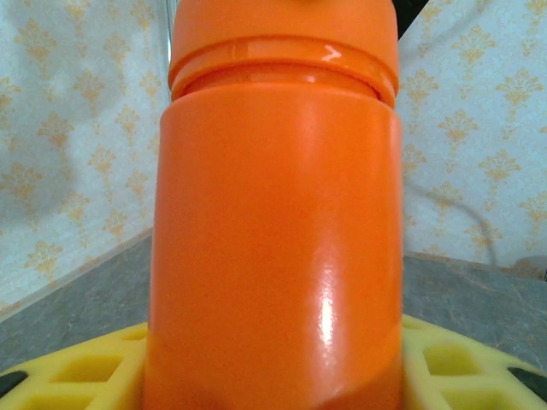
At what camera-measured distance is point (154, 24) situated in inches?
25.93

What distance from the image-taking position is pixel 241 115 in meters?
0.053

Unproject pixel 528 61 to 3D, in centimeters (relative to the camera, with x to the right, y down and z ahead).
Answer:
(38.0, -21.1, 48.8)

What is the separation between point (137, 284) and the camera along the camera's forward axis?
517 millimetres

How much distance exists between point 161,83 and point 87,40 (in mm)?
178

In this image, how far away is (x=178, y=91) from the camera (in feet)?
0.222

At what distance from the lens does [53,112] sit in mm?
508

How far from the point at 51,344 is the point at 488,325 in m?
0.540

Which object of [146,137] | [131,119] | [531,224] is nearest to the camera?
[531,224]

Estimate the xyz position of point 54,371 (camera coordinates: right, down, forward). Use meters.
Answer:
(-0.040, 0.031, 0.062)

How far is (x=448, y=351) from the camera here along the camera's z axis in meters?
0.066

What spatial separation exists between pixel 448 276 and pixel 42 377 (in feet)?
1.902

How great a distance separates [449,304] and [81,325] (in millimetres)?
495

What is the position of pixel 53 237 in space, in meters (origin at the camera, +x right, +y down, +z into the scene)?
(-0.346, 0.051, 0.534)

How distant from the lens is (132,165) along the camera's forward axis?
66.5 cm

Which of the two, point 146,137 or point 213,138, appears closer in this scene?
point 213,138

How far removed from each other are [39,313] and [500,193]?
726 millimetres

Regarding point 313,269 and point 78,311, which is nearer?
point 313,269

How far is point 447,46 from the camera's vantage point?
1.713 feet

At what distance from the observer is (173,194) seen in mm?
58

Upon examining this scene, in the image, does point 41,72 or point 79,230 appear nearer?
point 41,72

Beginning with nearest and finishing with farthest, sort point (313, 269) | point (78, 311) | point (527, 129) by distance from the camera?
point (313, 269)
point (78, 311)
point (527, 129)
